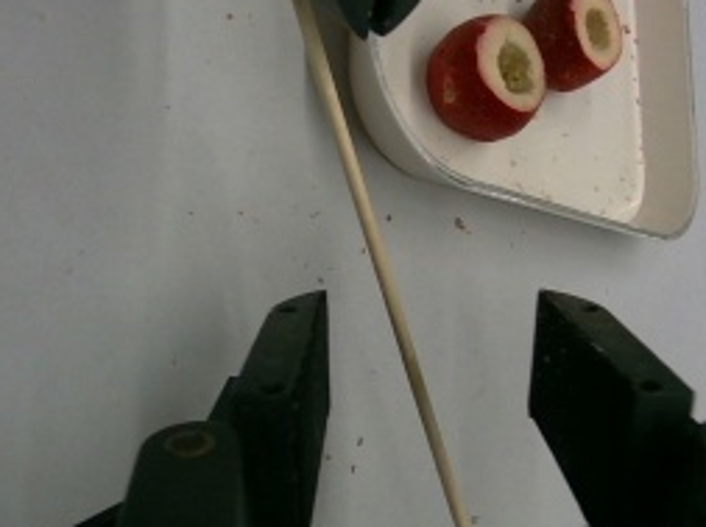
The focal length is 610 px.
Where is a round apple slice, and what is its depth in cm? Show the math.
Position in the image: (486, 85)
Opposite edges: (466, 21), (504, 134)
Size in pixels = √((504 - 466)² + (134 - 21)²) = 119 px
Actual size ≈ 2.9 cm
Depth = focal length · actual size / size in pixels = 610 · 2.9 / 119 = 14.9 cm
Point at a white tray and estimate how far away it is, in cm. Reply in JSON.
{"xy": [598, 163], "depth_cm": 21.0}
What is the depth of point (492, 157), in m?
0.175
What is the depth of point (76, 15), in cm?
11.1
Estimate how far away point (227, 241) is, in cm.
12.5
